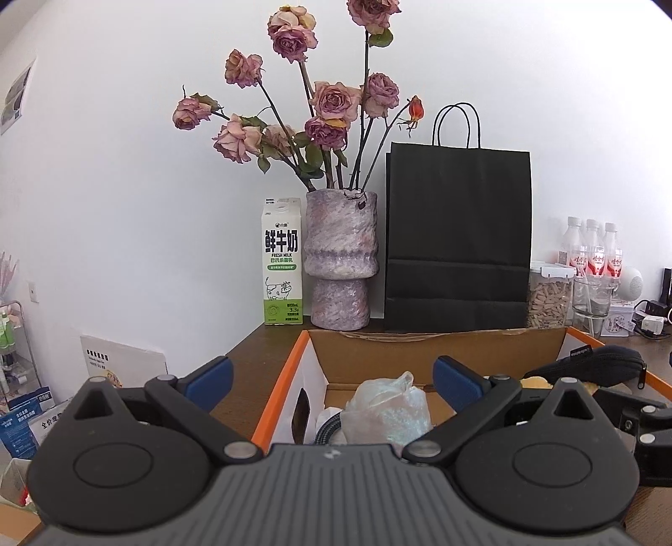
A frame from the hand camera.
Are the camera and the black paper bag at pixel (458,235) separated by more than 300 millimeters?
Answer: yes
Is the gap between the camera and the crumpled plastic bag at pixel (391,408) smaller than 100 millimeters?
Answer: no
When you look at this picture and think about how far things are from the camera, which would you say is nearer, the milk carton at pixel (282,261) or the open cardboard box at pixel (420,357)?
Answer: the open cardboard box
